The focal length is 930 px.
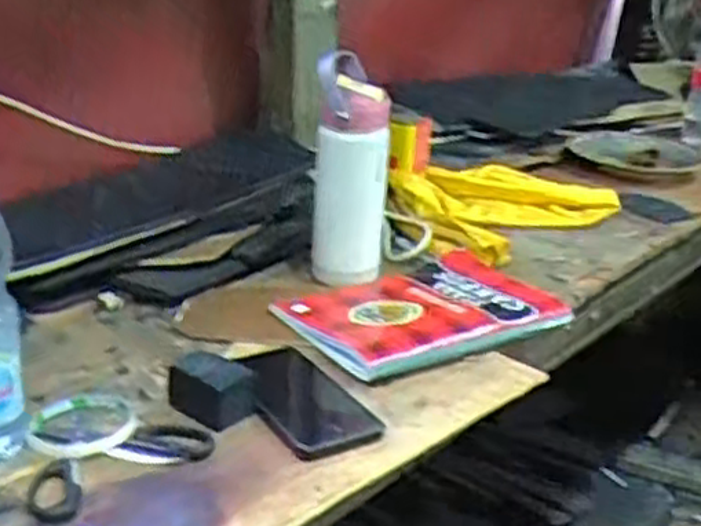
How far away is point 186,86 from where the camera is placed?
50.56 inches

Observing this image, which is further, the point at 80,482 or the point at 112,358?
the point at 112,358

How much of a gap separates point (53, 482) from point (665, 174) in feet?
3.19

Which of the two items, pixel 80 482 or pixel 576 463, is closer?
pixel 80 482

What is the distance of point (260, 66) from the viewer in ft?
4.19

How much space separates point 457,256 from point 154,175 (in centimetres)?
37.9

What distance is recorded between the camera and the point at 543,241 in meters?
1.13

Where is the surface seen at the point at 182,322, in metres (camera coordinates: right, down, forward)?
(-0.164, 0.058, 0.899)

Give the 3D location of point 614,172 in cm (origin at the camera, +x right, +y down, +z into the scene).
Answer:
(36.8, -12.6, 131.3)

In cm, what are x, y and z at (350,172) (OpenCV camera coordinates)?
(0.0, -9.4, 96.8)

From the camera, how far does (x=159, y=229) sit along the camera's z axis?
3.140ft

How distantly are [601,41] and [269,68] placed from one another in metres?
1.01

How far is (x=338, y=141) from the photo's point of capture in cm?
93.9

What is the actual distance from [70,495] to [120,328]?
0.27m

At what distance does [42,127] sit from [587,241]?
66.8 cm

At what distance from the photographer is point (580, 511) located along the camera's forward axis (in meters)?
1.78

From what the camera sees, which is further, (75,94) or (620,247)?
(75,94)

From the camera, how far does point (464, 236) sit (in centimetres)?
105.3

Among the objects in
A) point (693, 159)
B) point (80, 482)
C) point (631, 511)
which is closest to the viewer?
point (80, 482)

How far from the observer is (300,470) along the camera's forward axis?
0.69m

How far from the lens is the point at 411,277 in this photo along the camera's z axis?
0.96m

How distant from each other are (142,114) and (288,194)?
396 mm

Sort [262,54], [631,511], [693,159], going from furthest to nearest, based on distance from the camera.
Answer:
[631,511]
[693,159]
[262,54]
